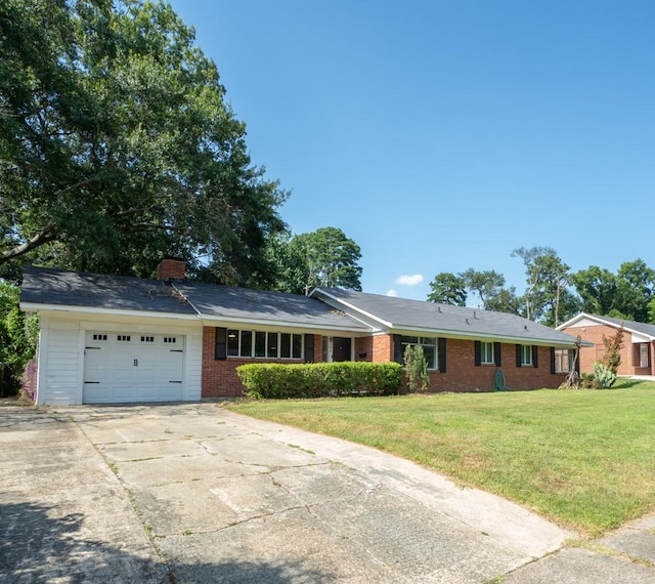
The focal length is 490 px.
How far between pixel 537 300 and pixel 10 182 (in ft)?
210

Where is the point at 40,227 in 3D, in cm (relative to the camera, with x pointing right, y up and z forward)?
(-1209, 269, 2059)

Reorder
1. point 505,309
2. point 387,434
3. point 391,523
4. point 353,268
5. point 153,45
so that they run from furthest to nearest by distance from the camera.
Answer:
point 505,309 → point 353,268 → point 153,45 → point 387,434 → point 391,523

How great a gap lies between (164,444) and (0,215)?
16870mm

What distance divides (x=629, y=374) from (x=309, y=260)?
30528 millimetres

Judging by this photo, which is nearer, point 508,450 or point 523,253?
point 508,450

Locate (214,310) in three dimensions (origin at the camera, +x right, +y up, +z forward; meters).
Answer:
(-3.55, -0.59, 15.36)

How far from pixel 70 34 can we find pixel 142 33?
571 cm

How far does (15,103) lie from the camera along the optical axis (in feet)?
51.5

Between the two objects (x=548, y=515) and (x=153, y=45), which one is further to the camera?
(x=153, y=45)

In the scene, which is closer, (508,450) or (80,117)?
(508,450)

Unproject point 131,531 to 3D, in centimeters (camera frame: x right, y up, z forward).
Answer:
(-162, -198, 404)

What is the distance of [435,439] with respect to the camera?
7.79 meters

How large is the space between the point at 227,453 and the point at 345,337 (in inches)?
491

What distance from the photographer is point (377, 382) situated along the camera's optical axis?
16.5m

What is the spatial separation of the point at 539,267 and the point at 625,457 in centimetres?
6407

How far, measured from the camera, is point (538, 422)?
9.80 metres

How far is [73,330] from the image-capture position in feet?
45.0

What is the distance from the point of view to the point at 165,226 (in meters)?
21.1

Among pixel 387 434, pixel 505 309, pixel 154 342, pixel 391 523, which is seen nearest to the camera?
pixel 391 523

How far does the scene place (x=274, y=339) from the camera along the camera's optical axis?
1711 cm

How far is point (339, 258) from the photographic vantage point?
57.9 metres

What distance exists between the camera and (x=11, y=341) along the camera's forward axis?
17.9 m
